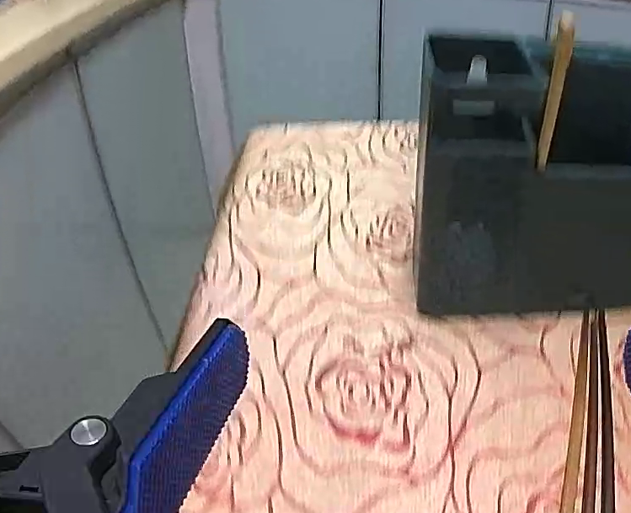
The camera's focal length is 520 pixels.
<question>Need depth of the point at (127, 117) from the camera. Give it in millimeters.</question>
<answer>It's roughly 892 mm from the lens.</answer>
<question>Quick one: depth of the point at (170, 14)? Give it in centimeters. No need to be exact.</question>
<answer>About 100 cm.</answer>
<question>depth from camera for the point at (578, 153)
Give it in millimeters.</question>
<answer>Depth: 281 mm.</answer>
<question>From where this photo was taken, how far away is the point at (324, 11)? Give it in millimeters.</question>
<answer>Estimated at 1021 mm.</answer>
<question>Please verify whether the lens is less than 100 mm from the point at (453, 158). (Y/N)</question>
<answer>N.</answer>
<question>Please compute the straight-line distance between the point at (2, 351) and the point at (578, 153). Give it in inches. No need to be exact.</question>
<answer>Around 26 in.</answer>
